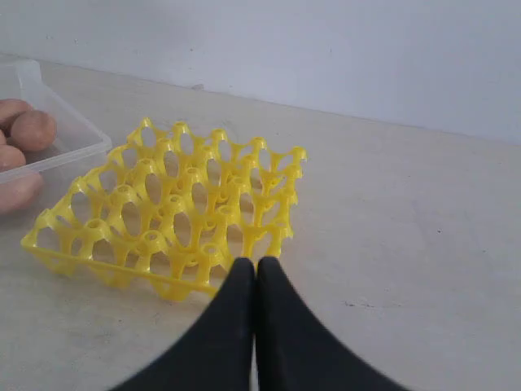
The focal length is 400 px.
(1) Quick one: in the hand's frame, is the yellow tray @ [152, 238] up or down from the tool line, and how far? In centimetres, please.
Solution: down by 8.7 centimetres
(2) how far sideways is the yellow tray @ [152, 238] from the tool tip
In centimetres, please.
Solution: left by 8.4 centimetres
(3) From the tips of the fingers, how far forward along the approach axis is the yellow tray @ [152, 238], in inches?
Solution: 7.4 inches
